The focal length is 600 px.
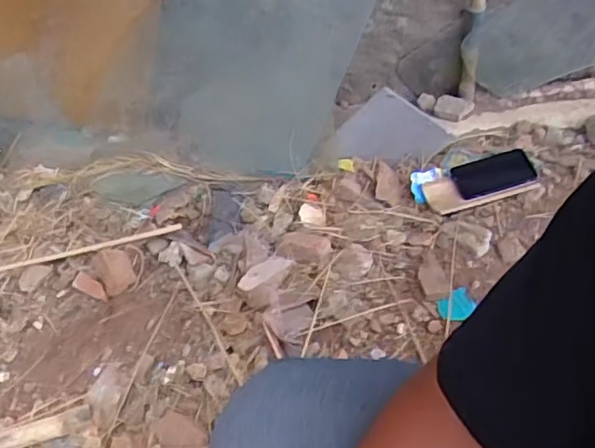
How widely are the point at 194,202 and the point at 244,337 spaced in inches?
13.93

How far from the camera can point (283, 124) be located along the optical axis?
1252 mm

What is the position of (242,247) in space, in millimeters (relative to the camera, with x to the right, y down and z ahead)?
(-96, 42, 1052)

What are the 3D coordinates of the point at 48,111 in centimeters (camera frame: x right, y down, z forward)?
(-49.2, -22.3, 119.0)

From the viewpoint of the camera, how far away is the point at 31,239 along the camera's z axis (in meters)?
1.087

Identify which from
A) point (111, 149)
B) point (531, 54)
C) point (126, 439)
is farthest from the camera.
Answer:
point (111, 149)

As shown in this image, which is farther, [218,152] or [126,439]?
[218,152]

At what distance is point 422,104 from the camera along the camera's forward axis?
1.215 meters

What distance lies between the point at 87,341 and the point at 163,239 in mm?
222

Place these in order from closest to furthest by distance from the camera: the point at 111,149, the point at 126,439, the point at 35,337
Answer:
the point at 126,439 < the point at 35,337 < the point at 111,149

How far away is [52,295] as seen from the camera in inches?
41.37

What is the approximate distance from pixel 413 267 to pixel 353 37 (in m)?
0.439

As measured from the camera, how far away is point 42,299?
3.418 feet

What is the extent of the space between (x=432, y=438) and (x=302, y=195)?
0.797m

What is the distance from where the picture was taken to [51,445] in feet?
2.784

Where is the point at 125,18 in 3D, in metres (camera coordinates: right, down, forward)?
(-0.310, -0.370, 1.088)

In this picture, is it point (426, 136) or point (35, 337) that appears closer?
point (35, 337)

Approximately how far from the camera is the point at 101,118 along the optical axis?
1222 mm

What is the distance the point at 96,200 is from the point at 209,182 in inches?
8.40

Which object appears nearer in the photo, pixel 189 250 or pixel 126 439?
pixel 126 439

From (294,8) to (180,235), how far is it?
0.452 m

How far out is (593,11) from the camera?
105.4cm

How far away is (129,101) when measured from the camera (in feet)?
3.709
